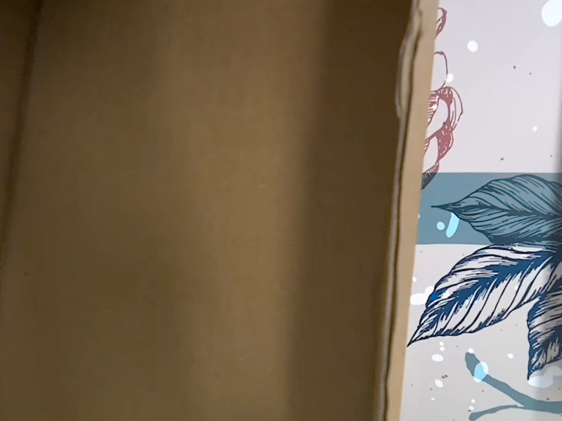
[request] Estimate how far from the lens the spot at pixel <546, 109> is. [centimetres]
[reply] ~40.9 cm
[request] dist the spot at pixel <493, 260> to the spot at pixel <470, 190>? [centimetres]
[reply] ~8.7 cm
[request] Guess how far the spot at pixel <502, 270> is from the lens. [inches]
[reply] ~18.2 in
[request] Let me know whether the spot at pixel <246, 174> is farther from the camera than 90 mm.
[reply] yes
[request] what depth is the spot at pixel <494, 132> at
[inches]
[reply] ~17.4 in
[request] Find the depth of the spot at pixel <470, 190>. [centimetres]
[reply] ~46.6 cm
